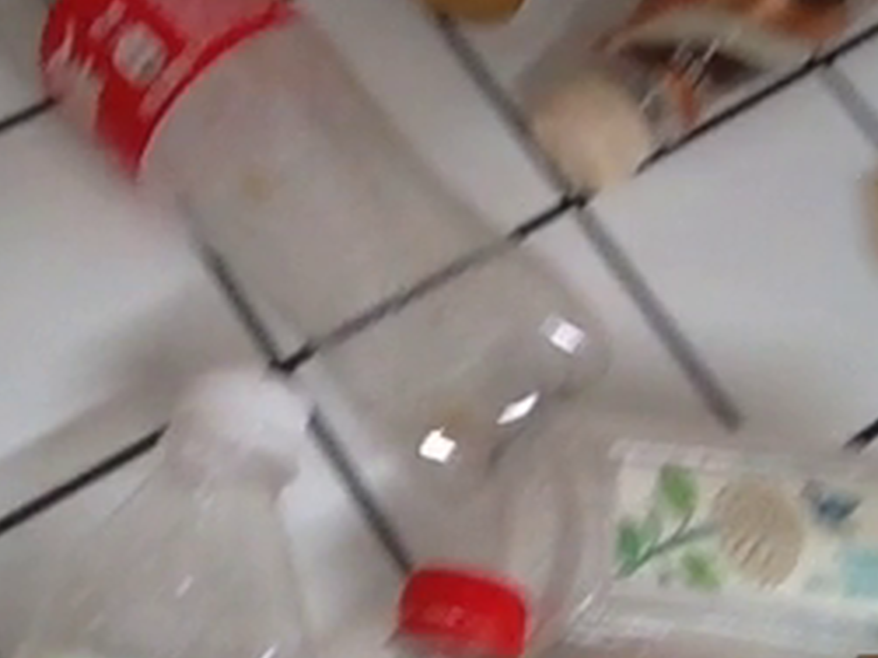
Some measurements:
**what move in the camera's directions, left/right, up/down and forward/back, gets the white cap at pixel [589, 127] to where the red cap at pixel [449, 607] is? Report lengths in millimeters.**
42 to the left / 112 down / 72 back

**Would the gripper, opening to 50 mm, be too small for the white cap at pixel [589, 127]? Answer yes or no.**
No.

